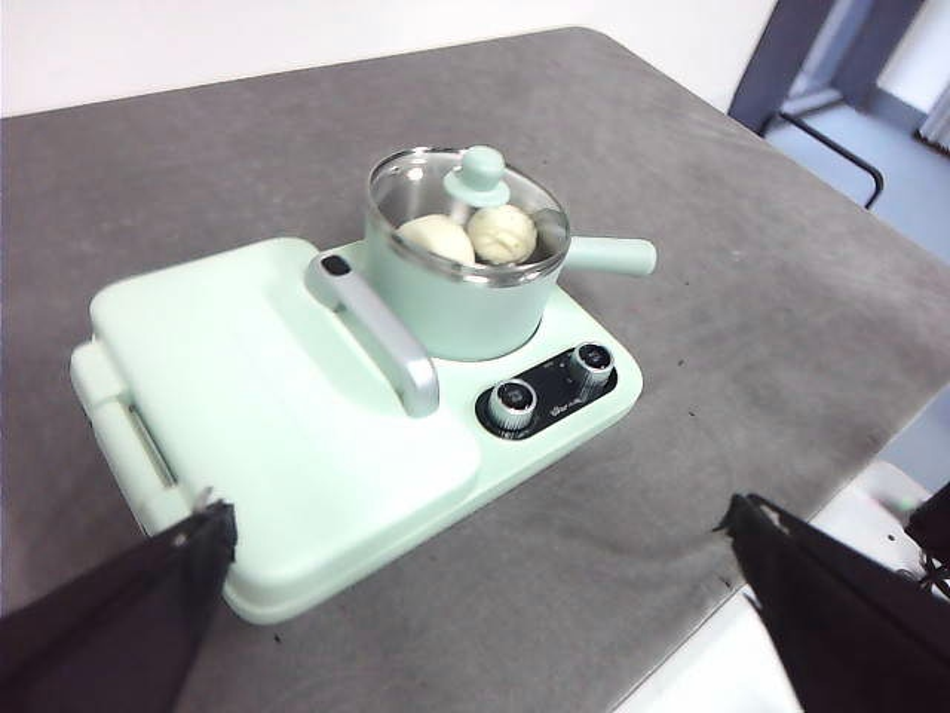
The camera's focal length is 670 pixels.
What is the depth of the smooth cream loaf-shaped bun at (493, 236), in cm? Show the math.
Actual size ≈ 5.3 cm
Edges: (470, 241), (534, 229)
Apparent size = √((534 − 470)² + (241 − 229)²) = 65 px
Distance = focal length × actual size / apparent size = 670 × 5.3 / 65 = 54.6 cm
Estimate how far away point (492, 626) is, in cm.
44.6
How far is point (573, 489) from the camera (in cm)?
53.1
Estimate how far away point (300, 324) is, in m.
0.467
